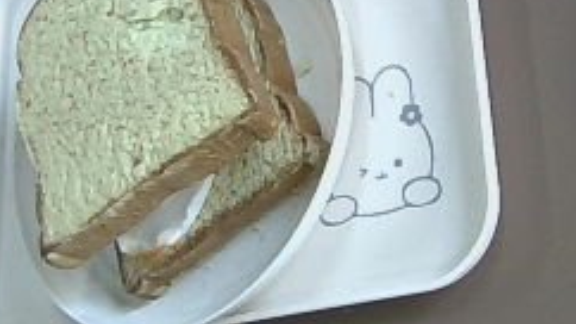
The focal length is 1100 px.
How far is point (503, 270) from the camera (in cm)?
42.3
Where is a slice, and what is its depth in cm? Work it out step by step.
Location: (141, 84)
Endpoints: (26, 146), (235, 5)
Size in pixels = √((235 − 26)² + (146 − 5)²) = 252 px
True size ≈ 11.5 cm
Distance from the camera = focal length × true size / size in pixels = 1100 × 11.5 / 252 = 50.2 cm
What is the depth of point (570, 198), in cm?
41.7
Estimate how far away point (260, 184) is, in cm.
46.9
